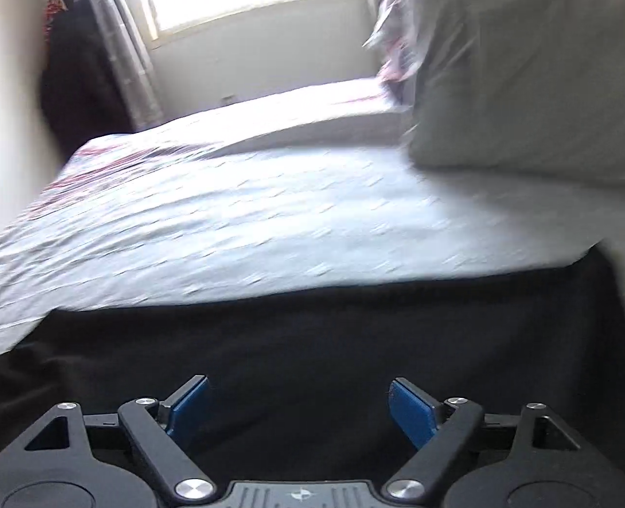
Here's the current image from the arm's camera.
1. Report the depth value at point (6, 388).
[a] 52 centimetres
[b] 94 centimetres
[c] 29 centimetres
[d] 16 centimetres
c
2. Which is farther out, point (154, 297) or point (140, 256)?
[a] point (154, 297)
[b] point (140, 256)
b
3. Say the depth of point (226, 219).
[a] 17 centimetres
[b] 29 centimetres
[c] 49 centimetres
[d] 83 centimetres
c
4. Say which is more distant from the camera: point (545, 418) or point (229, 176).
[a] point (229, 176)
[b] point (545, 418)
a
